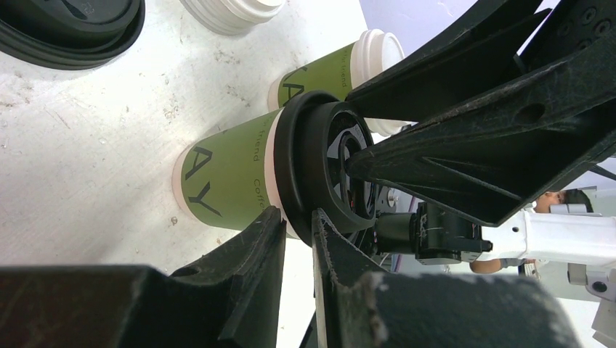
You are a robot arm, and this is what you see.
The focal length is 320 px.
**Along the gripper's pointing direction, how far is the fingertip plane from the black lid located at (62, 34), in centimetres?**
6.2 centimetres

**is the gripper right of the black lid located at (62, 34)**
Yes

